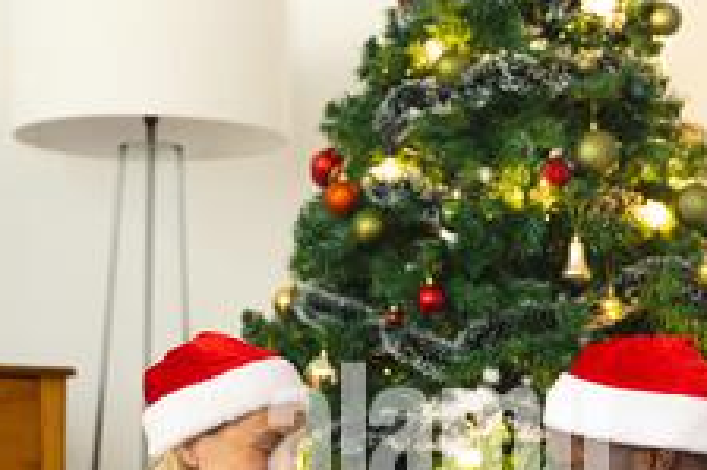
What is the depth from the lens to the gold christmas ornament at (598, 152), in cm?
363.4
